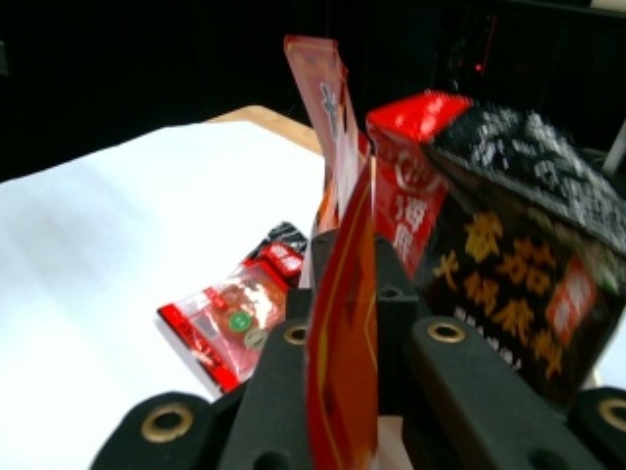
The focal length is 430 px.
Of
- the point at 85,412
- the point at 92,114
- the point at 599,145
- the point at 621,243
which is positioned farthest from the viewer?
the point at 599,145

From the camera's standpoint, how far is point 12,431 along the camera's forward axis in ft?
0.927

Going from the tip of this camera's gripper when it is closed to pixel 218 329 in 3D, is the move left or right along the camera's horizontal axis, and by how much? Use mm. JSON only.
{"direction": "left", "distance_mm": 83}

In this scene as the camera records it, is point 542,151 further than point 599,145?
No

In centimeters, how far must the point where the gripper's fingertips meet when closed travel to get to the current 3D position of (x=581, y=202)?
8.5

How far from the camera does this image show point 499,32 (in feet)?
5.924

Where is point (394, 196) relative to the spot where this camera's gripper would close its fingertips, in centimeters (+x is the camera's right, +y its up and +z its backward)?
(3.8, 3.0, -13.0)

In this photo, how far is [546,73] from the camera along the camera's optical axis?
1489mm

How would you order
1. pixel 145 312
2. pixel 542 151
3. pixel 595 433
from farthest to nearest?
pixel 145 312 → pixel 542 151 → pixel 595 433

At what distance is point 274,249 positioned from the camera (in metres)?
0.401

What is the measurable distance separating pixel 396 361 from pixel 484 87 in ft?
7.071

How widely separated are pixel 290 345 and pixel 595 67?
2086 millimetres

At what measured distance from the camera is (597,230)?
0.424ft

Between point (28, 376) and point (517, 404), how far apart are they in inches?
14.34

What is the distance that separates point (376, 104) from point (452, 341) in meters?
1.697

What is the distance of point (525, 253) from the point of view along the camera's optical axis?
6.93 inches

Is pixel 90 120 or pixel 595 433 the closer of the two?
pixel 595 433

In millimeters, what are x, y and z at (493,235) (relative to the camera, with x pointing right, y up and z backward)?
(80, 0, -189)

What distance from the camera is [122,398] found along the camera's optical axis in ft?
0.989

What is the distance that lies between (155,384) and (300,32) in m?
1.394

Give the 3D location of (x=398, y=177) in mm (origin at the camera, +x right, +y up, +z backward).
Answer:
(46, 31, -232)

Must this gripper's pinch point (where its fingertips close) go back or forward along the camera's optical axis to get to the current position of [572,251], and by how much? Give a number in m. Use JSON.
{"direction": "forward", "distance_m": 0.037}

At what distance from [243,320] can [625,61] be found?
1.930 metres

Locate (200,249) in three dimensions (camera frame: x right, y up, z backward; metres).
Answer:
(-0.114, -0.015, -0.429)

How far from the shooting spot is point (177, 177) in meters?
0.535

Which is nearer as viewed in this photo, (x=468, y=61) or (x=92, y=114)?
(x=92, y=114)

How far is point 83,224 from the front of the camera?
0.460 meters
